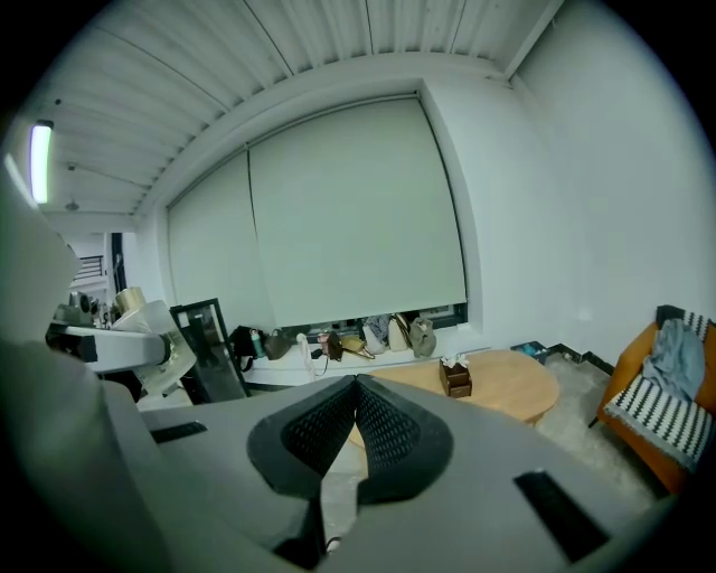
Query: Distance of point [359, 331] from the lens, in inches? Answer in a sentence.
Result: The range from the camera to point [359, 331] is 57.6 in.
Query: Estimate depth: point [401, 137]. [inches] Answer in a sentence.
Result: Point [401, 137] appears at a camera distance of 42.7 in.
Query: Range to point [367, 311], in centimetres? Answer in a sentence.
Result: Seen from the camera, point [367, 311] lies at a depth of 136.4 cm.
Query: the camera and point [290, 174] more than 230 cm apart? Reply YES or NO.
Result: NO
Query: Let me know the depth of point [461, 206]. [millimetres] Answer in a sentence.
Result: Point [461, 206] is at a depth of 1046 mm.
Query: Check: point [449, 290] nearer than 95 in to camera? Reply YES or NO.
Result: YES
